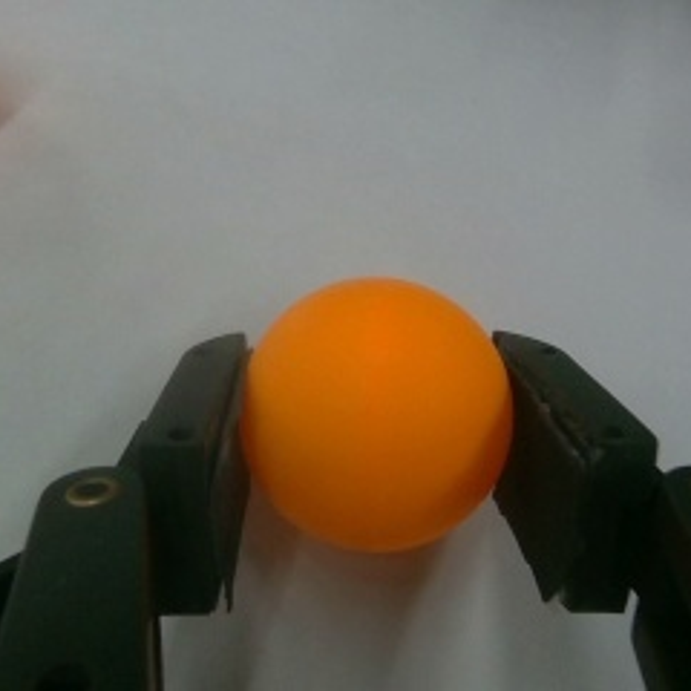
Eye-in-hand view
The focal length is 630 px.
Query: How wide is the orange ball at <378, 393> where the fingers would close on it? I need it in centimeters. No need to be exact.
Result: 3 centimeters
